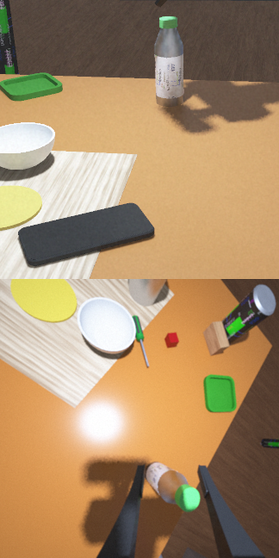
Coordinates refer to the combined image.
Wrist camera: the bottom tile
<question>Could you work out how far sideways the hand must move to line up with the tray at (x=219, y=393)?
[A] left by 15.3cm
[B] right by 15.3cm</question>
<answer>[B]</answer>
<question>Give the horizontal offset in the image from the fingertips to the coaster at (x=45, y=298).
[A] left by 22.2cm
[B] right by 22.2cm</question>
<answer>[A]</answer>
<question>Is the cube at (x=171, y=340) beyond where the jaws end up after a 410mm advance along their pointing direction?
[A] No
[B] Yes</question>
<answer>[A]</answer>
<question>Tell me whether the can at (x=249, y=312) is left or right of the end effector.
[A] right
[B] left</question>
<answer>[A]</answer>
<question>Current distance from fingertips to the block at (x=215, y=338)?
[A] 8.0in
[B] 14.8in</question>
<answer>[B]</answer>
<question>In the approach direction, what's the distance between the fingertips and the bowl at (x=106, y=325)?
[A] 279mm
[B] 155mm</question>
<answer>[A]</answer>
